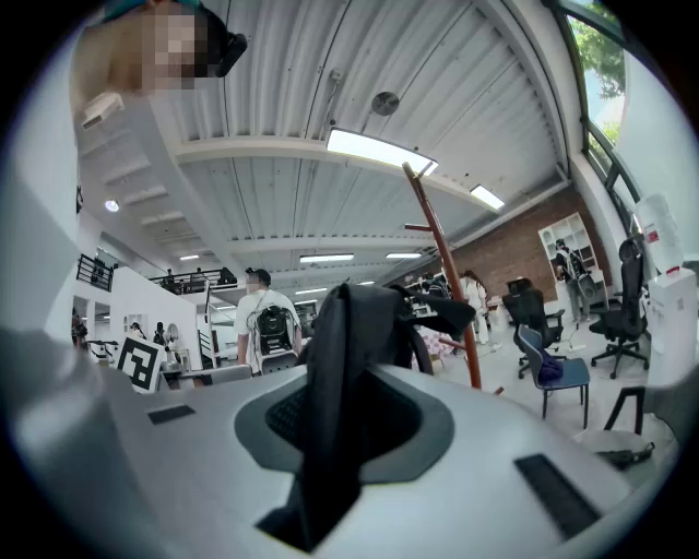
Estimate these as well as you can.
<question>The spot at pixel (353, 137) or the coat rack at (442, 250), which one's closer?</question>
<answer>coat rack at (442, 250)</answer>
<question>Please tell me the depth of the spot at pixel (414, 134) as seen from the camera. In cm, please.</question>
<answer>145</answer>
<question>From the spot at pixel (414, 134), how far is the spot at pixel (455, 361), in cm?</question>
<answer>352</answer>
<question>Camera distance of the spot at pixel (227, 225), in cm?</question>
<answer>226</answer>
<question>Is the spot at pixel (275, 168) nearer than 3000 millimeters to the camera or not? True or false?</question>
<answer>True.</answer>
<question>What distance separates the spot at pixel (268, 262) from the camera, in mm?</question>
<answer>3924</answer>
